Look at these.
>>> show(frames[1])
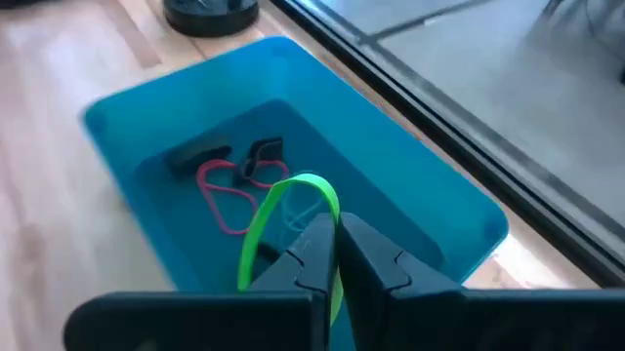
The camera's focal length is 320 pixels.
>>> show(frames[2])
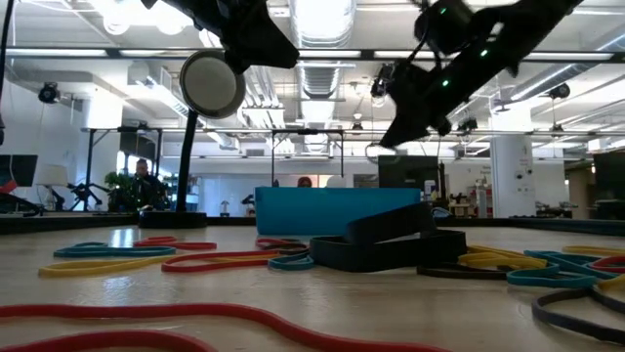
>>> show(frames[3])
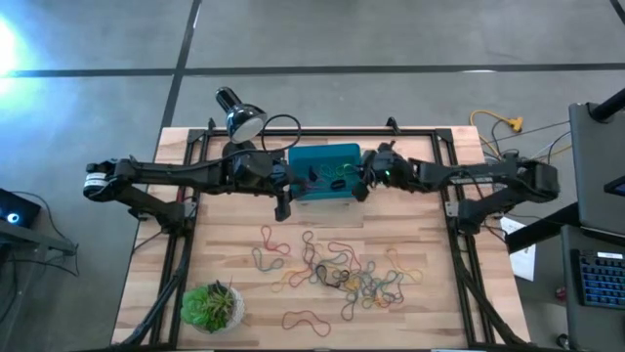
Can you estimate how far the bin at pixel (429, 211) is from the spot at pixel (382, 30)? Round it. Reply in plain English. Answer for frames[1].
Somewhere around 213 centimeters.
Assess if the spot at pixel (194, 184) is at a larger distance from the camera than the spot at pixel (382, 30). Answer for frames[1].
Nope
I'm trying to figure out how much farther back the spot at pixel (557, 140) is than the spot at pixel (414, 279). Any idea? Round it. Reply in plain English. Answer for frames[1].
Estimated 154 centimeters.
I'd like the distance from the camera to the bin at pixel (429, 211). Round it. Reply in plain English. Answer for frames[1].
Somewhere near 25 centimeters.
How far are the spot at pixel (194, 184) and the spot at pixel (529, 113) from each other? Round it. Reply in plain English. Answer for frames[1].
roughly 195 centimeters
